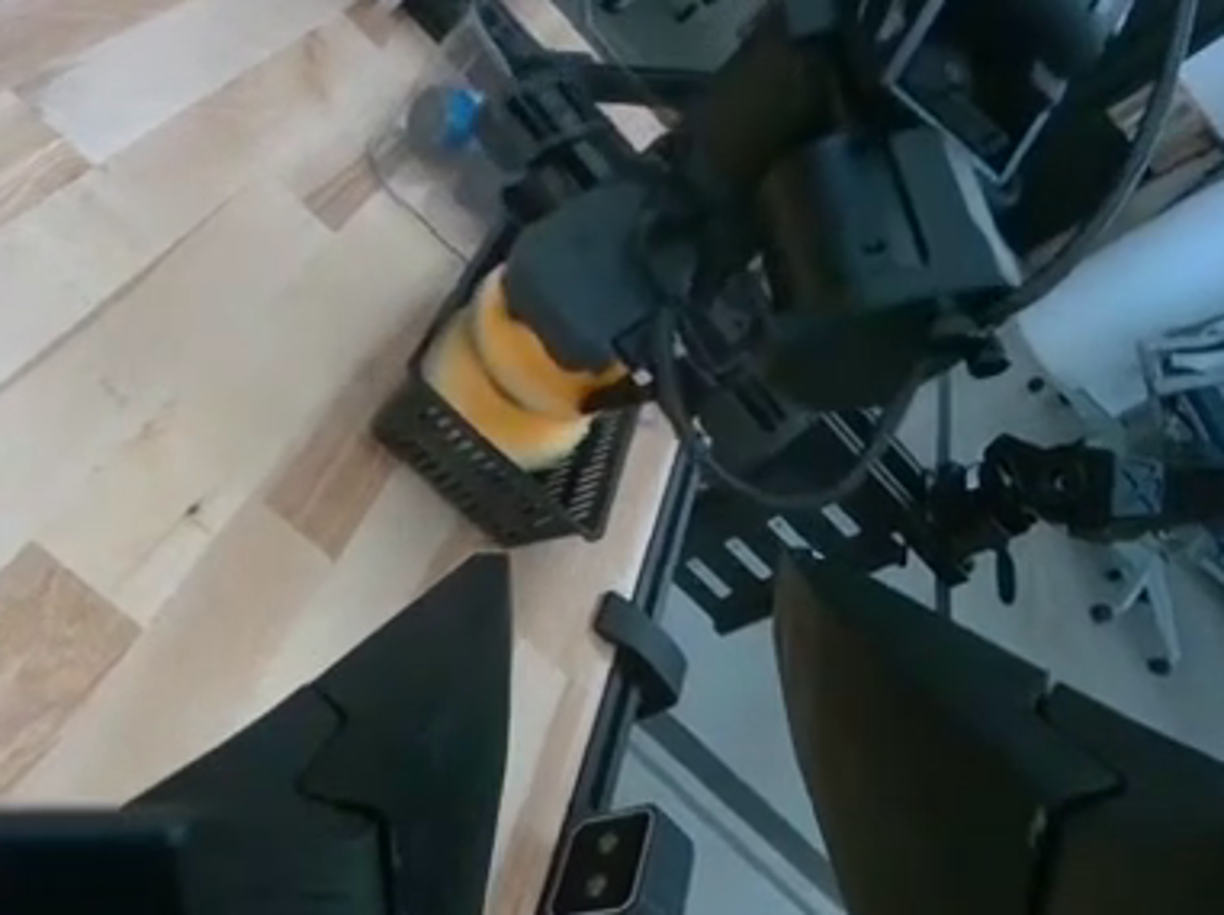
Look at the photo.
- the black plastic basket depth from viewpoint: 18 in
